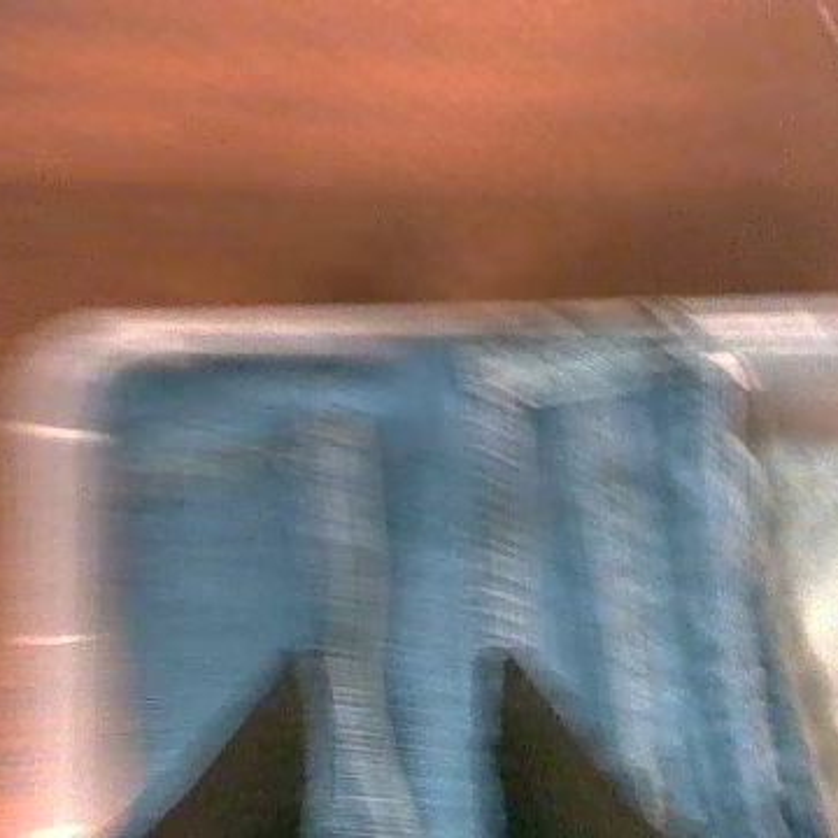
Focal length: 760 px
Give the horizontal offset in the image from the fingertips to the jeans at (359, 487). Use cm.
1.4 cm left

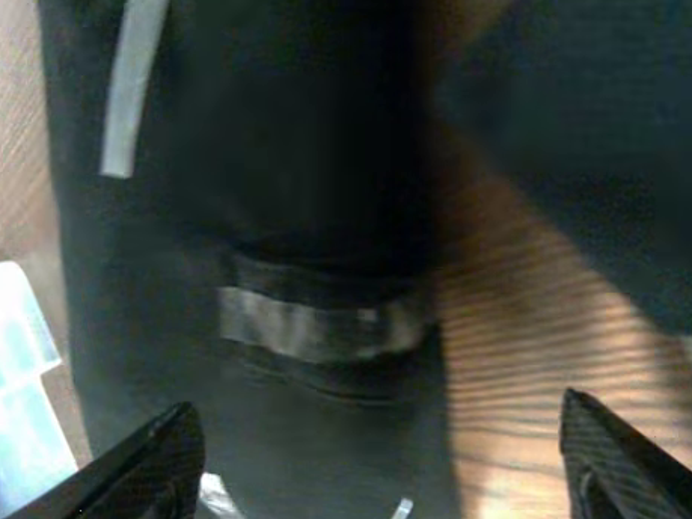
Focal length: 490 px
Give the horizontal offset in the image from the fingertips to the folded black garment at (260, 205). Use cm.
2.1 cm left

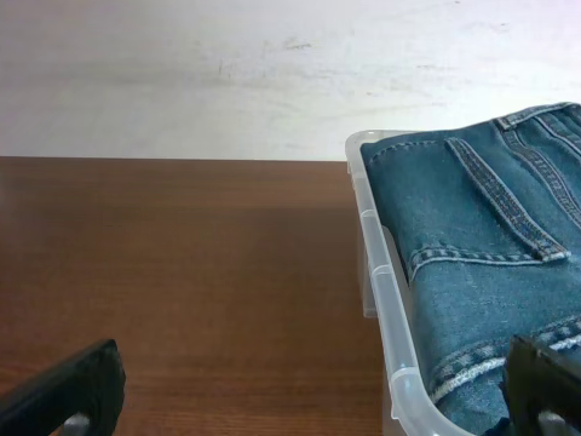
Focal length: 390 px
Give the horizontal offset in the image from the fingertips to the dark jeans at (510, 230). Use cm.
11.1 cm right

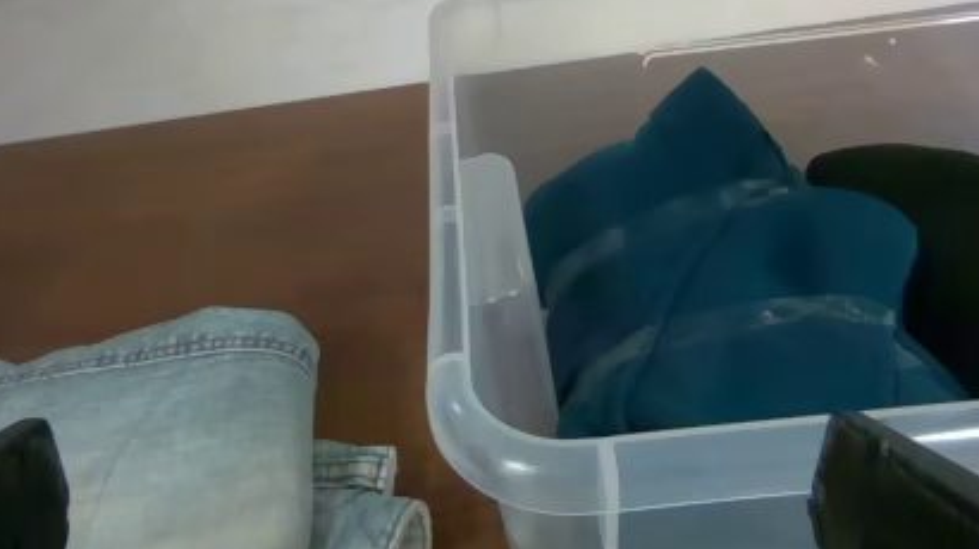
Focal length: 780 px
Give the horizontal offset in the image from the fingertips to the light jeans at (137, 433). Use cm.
11.1 cm left

